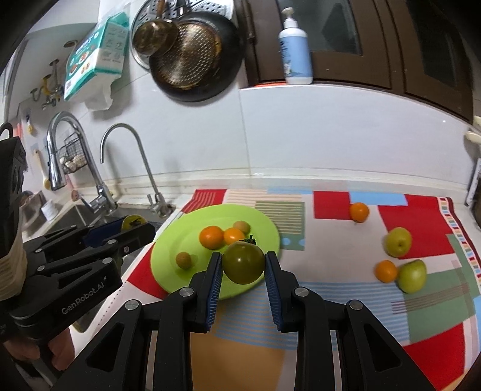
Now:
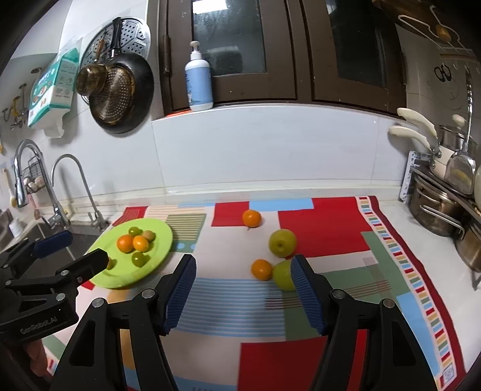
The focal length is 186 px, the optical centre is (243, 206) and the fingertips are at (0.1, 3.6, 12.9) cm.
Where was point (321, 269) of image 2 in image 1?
[429, 270]
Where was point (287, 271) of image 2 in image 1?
[417, 272]
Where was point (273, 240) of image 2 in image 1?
[393, 239]
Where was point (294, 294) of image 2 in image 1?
[414, 296]
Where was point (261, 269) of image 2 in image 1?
[388, 271]
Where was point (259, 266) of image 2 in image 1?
[386, 267]
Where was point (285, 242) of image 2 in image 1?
[405, 242]
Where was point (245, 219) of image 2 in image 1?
[355, 212]
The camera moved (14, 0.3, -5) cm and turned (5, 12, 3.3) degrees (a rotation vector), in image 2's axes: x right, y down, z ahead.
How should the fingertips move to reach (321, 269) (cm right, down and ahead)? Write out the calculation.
Match in image 1: (429, 270)
Lens distortion: too large to triangulate
Estimated depth ≈ 28.1 cm
Right of the camera ≈ 13.2 cm
Down from the camera ≈ 10.6 cm
Offset = (right, down, depth) − fingertips = (13.2, 10.6, 28.1) − (0.1, 3.6, 12.9) = (13.1, 7.0, 15.2) cm
Would the fingertips close on that exact spot? no
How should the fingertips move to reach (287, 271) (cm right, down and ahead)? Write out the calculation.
Match in image 1: (417, 272)
Lens distortion: too large to triangulate
Estimated depth ≈ 24.1 cm
Right of the camera ≈ 6.1 cm
Down from the camera ≈ 8.9 cm
Offset = (right, down, depth) − fingertips = (6.1, 8.9, 24.1) − (0.1, 3.6, 12.9) = (6.0, 5.3, 11.2) cm
Would the fingertips close on that exact spot? no
